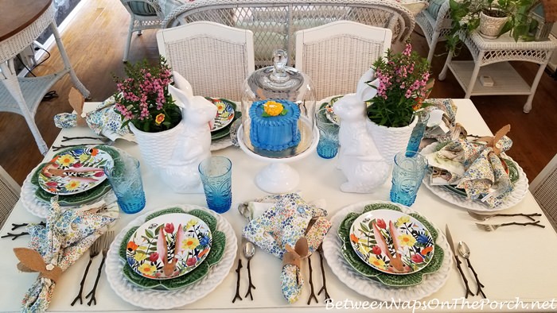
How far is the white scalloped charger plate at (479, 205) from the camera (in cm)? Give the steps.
Endpoints: (430, 191), (526, 174)
Actual size ≈ 27.9 cm
Size in pixels = √((526 - 430)² + (191 - 174)²) = 97 px
Focal length ≈ 430 px
Distance from the camera = focal length · actual size / size in pixels = 430 · 27.9 / 97 = 123.7 cm
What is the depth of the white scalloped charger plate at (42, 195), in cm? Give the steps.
Endpoints: (21, 192), (119, 162)
Actual size ≈ 28.8 cm
Size in pixels = √((119 - 21)² + (192 - 162)²) = 102 px
Distance from the camera = focal length · actual size / size in pixels = 430 · 28.8 / 102 = 121.4 cm
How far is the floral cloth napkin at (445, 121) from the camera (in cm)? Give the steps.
Endpoints: (439, 98), (439, 140)
Actual size ≈ 13.9 cm
Size in pixels = 140 - 98 = 42 px
Distance from the camera = focal length · actual size / size in pixels = 430 · 13.9 / 42 = 142.3 cm
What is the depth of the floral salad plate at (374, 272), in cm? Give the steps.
Endpoints: (341, 250), (443, 250)
Actual size ≈ 24.4 cm
Size in pixels = 443 - 341 = 102 px
Distance from the camera = focal length · actual size / size in pixels = 430 · 24.4 / 102 = 102.9 cm
